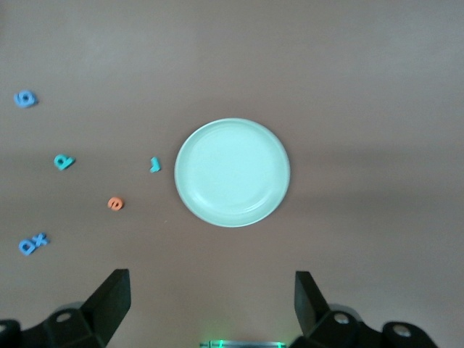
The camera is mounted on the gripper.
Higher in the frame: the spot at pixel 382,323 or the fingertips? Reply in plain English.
The fingertips are higher in the frame.
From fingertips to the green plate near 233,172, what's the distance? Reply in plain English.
That's about 35.4 centimeters.
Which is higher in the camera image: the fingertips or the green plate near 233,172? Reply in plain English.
The green plate near 233,172 is higher in the camera image.
